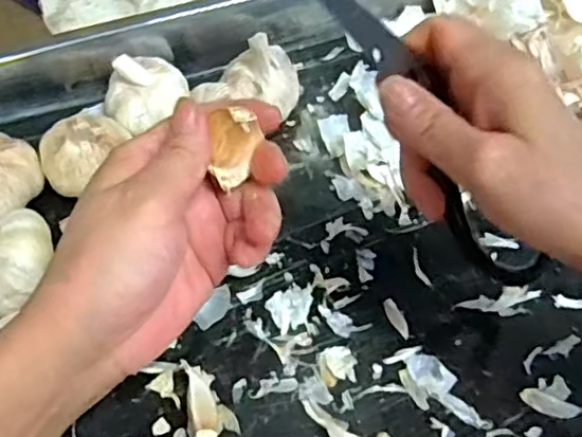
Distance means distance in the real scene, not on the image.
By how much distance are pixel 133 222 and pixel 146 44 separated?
264 millimetres

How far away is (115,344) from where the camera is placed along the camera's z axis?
24.3 centimetres

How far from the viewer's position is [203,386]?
34.3cm

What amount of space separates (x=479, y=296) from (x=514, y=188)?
0.159 metres

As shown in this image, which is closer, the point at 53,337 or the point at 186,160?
the point at 53,337

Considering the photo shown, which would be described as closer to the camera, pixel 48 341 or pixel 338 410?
pixel 48 341

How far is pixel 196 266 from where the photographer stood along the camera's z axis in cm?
28.2

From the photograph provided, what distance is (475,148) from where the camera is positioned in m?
0.245

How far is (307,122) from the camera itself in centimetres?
45.8

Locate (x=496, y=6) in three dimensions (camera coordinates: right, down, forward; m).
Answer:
(0.145, -0.151, 0.466)

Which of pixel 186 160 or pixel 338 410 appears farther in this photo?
pixel 338 410

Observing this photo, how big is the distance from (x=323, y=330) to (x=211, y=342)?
2.54 inches

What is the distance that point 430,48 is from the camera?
0.280 m

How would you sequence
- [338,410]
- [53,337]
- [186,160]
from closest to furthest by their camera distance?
[53,337] → [186,160] → [338,410]

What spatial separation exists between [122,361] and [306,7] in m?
0.359

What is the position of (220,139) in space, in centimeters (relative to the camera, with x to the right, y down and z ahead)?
(-3.0, -3.3, 27.0)

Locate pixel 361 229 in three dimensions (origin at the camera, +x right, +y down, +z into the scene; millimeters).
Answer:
(43, 6, 411)

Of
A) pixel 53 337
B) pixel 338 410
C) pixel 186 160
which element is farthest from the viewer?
pixel 338 410

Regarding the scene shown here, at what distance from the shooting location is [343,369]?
0.363 m

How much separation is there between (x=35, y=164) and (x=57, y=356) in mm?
198

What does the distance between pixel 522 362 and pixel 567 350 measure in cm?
2.6

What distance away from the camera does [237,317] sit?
0.377 meters

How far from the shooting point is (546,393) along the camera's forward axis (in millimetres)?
358
